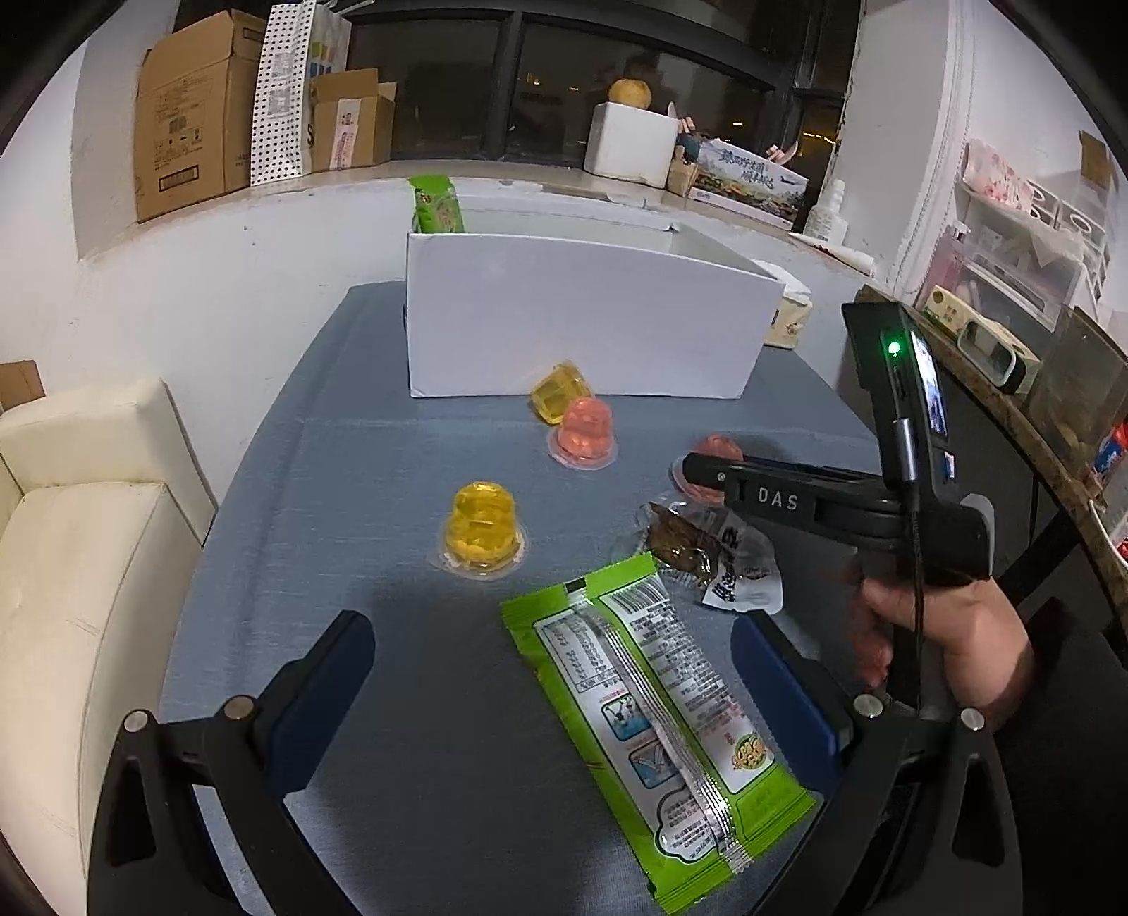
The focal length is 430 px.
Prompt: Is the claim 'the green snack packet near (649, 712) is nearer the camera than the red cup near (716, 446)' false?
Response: no

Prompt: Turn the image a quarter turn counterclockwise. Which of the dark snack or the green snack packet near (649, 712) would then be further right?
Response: the green snack packet

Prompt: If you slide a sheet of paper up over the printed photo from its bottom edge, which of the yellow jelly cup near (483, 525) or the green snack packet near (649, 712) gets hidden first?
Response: the green snack packet

